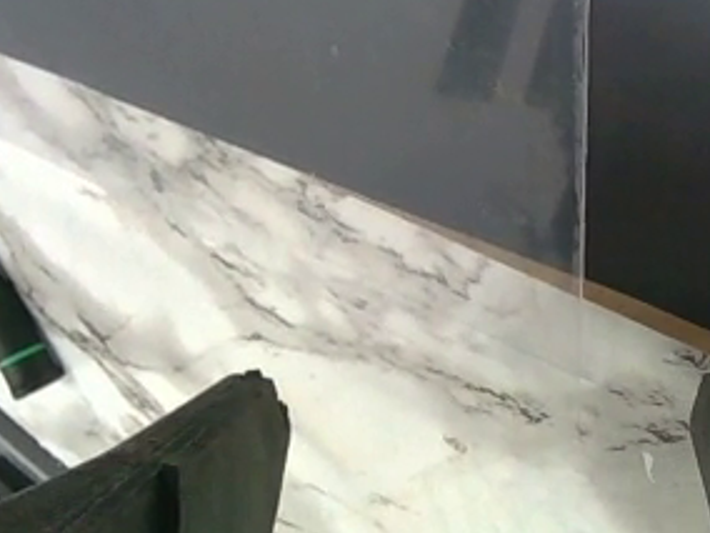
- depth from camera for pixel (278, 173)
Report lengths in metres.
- approximately 0.210m
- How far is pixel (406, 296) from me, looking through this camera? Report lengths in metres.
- approximately 0.196m
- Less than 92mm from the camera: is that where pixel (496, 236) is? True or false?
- false
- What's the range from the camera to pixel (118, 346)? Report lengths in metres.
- approximately 0.323m
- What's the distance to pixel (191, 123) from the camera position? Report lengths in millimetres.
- approximately 220mm
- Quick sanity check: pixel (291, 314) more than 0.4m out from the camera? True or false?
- false
